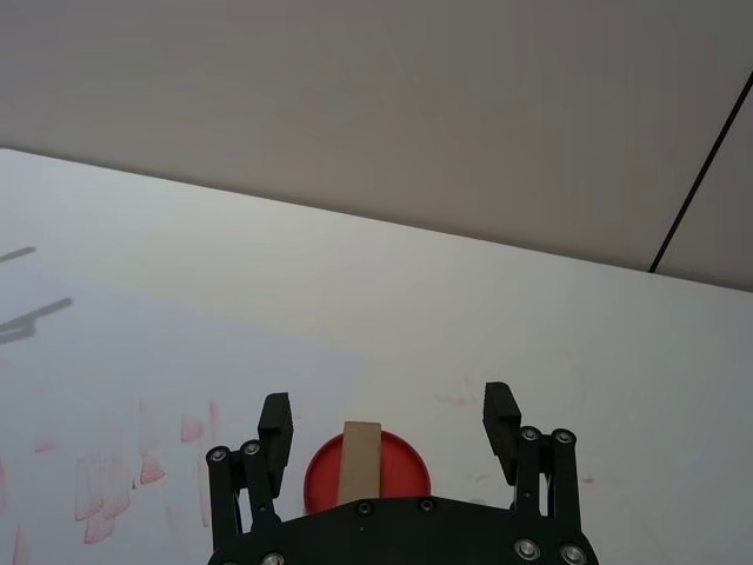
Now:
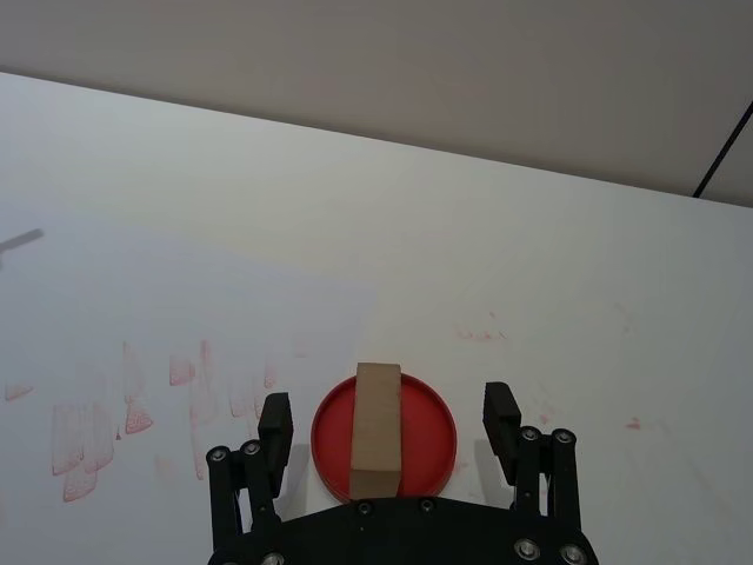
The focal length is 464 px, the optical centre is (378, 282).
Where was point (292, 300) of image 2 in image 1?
[289, 365]
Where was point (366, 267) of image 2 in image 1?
[356, 335]
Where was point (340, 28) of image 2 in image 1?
[337, 126]
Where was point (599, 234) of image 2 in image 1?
[563, 306]
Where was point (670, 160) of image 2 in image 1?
[626, 240]
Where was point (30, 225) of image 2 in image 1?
[59, 294]
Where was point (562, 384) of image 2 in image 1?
hidden
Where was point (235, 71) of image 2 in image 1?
[245, 157]
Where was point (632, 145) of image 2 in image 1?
[592, 227]
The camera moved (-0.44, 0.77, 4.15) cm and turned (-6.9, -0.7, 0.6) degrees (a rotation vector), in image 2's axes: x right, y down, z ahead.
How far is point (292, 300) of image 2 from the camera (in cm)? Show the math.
Same point in image 1: (289, 365)
Lens distortion: small
Corrected for the turn = (289, 365) rotated by (6.9, 0.7, -0.6) degrees = (297, 309)
Shift in y = 309 - 300 = 9 px, too small to triangulate
Estimated depth ≈ 27.5 cm
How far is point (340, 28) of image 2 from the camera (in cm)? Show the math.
Same point in image 1: (337, 126)
Lens distortion: small
Corrected for the turn = (337, 126) rotated by (6.9, 0.7, -0.6) degrees = (339, 62)
Shift in y = 62 - 28 = 34 px
Pixels from centre = 62 - 282 = -220 px
Depth = (focal length × move down - pixels from centre × move ahead) / shift = (464 × 0.77 - (-220) × 4.15) / 34 = (357.28 - (-913)) / 34 = 1270.28 / 34 = 37.4 cm
